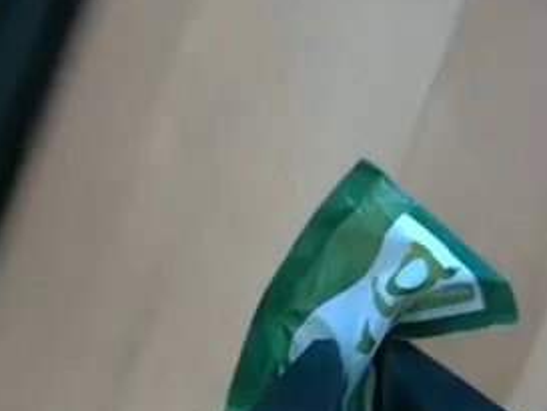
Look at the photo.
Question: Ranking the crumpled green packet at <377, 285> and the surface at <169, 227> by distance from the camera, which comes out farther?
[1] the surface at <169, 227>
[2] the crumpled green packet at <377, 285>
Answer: [1]

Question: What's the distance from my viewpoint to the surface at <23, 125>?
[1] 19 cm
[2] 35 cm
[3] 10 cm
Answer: [1]

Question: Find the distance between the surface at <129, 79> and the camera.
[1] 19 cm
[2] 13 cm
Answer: [1]

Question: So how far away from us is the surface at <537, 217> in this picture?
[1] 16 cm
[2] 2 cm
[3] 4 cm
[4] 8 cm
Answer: [1]

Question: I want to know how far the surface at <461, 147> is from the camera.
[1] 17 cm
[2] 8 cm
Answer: [1]

